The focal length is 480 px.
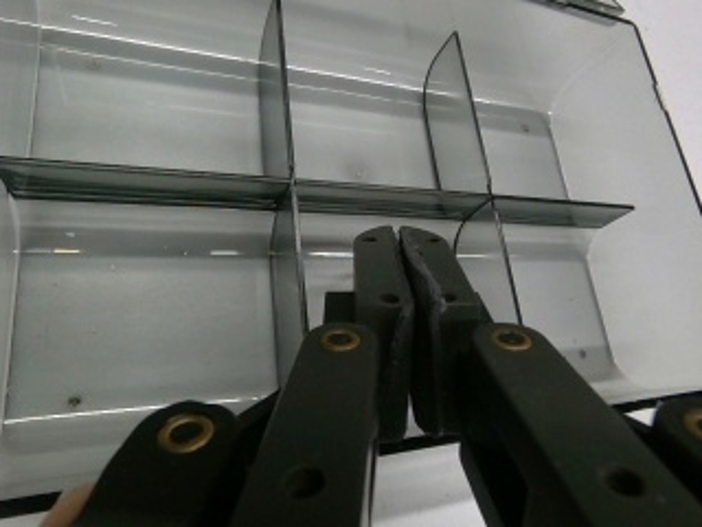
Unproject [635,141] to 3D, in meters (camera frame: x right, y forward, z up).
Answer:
(0.097, 0.158, 0.041)

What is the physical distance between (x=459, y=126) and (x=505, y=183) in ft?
0.121

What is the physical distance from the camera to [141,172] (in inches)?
4.10

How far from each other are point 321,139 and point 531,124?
9.2cm

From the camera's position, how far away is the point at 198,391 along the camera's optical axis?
118 mm

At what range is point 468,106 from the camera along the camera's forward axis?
148mm

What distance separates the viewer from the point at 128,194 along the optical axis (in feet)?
0.383

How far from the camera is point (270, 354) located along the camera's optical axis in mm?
127

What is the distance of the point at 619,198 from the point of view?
16.4 cm

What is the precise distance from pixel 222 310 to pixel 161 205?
3.2 cm

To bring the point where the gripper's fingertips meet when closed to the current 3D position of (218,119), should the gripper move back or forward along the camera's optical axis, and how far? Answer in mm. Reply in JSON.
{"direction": "forward", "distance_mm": 29}

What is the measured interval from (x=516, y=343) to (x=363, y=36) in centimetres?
13.6

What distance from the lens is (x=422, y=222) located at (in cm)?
15.1

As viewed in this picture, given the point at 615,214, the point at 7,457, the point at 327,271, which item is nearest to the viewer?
the point at 7,457

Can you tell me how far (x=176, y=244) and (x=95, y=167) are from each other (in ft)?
0.098

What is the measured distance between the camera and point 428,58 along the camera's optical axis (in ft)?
0.581

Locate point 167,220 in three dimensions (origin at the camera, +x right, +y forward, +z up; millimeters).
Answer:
(-48, 126, 11)

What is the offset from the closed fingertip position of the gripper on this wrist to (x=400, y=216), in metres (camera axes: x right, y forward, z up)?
(0.003, 0.036, 0.022)

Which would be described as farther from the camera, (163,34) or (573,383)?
(163,34)

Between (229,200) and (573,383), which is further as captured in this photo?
(229,200)

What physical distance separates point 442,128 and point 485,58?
0.045m

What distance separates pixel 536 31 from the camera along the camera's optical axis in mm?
167

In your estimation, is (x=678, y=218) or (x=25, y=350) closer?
(x=25, y=350)

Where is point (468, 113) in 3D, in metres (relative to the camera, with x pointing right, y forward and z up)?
(0.037, 0.148, 0.047)

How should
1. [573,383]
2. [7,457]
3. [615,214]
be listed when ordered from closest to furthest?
[573,383], [7,457], [615,214]

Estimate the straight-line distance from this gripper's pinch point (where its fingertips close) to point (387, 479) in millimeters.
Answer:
53

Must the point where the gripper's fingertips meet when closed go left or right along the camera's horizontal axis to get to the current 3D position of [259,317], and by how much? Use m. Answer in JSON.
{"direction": "left", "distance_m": 0.037}
